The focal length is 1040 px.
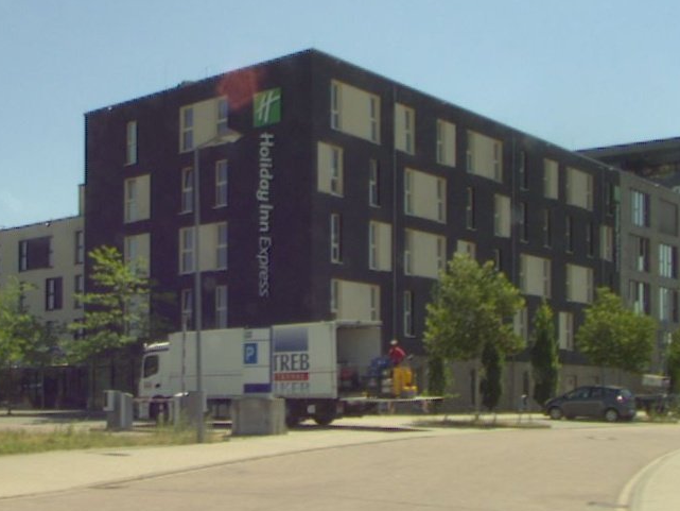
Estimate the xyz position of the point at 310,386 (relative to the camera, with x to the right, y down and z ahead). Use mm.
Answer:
(-983, 4059, 34156)

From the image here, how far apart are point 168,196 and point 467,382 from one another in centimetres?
1927

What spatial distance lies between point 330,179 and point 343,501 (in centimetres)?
3661

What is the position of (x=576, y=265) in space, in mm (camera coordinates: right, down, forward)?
(14800, 779, 72016)

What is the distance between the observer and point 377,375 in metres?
33.3

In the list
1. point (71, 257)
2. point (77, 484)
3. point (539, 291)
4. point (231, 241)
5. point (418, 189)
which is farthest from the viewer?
point (71, 257)

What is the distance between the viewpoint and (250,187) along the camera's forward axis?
51.0m

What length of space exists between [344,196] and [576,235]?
26027mm

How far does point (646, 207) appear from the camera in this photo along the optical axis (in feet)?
273

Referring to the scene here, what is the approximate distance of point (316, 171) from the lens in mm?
49135

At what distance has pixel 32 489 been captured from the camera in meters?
15.1

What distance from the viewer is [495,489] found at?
16836 mm

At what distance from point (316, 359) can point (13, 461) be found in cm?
1586

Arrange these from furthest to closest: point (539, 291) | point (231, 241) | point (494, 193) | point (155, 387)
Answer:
point (539, 291) > point (494, 193) > point (231, 241) > point (155, 387)

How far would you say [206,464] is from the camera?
20.0m

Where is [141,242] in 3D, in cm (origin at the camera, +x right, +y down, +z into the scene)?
(-1046, -74, 5488)

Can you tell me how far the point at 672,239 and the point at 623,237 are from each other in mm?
9380

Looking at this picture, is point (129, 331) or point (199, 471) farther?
point (129, 331)

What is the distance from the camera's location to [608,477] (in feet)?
65.2

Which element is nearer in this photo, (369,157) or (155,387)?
(155,387)

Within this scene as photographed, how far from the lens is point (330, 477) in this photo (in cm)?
1743

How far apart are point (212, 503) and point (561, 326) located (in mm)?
58303

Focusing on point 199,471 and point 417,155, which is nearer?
point 199,471
